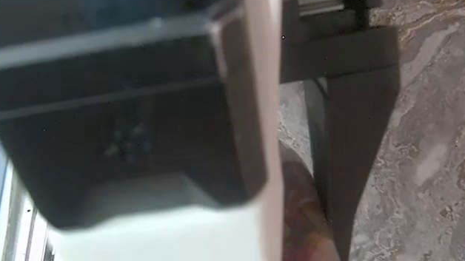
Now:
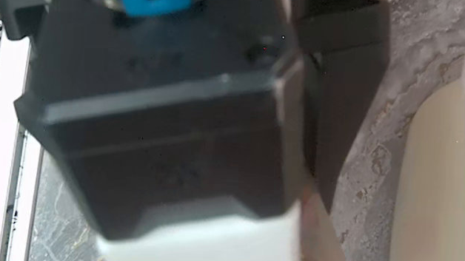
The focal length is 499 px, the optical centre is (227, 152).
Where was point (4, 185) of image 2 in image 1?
hidden
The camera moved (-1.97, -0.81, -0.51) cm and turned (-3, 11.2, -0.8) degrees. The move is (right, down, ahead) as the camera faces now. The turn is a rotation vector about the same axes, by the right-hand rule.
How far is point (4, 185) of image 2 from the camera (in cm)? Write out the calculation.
Match in image 1: hidden, so can't triangulate
Depth by eye ≈ 35.9 cm
